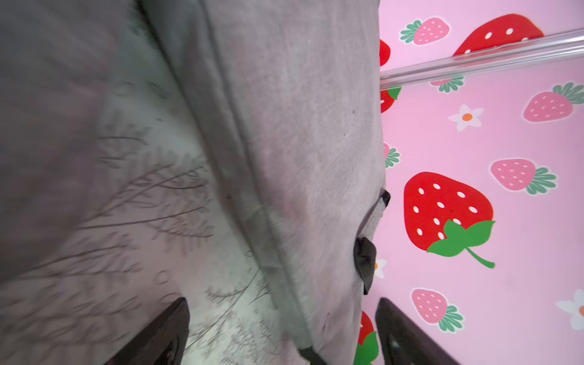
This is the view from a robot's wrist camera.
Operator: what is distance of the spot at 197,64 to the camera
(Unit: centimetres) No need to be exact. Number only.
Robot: 7
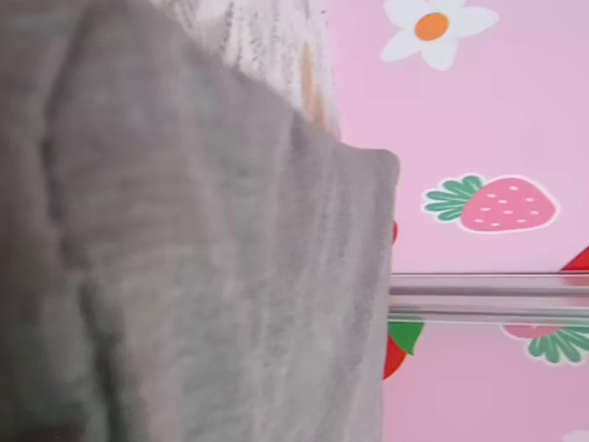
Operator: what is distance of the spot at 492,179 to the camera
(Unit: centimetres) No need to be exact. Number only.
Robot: 52
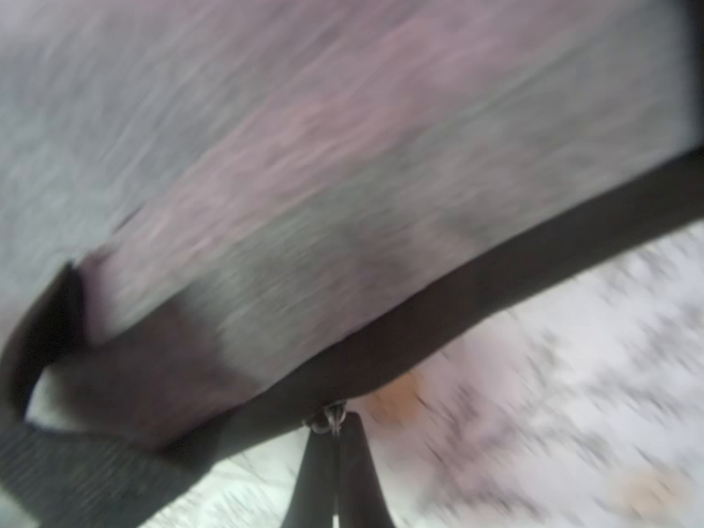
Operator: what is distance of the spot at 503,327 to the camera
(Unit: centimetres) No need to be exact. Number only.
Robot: 9
